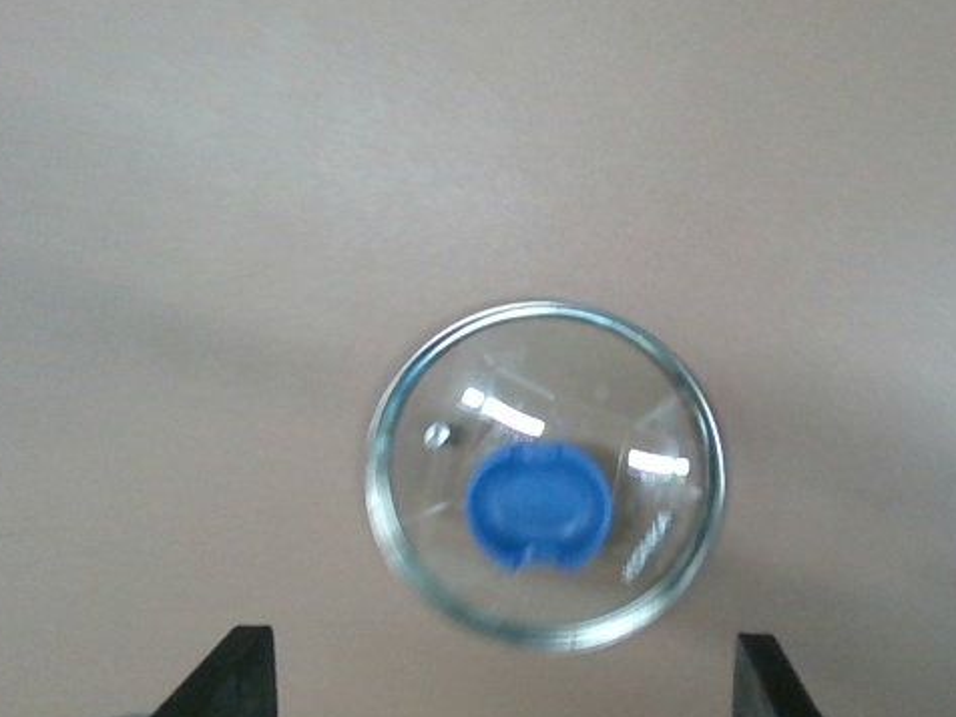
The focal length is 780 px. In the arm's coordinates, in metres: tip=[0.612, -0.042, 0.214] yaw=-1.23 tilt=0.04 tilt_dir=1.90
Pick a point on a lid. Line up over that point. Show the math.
Lid: pixel (545, 483)
Spot straight below the gripper: (547, 498)
Error right in the picture ~ -0.001 m
Error up in the picture ~ 0.006 m
Picture right, in the arm's axes = (cos(yaw), sin(yaw)) = (cos(-1.23), sin(-1.23)) = (0.334, -0.942)
Picture up, in the arm's axes = (-sin(yaw), cos(yaw)) = (0.942, 0.334)
Move = error right * picture right + error up * picture up = -0.001 * (0.334, -0.942) + 0.006 * (0.942, 0.334) = (0.005, 0.003) m
Target = tip + move = (0.612, -0.042) + (0.005, 0.003) = (0.617, -0.039) m
Length of the move = sqrt(0.005**2 + 0.003**2) = 0.006 m
Already lined up (within 0.02 m)? 0.006 < 0.02, so yes
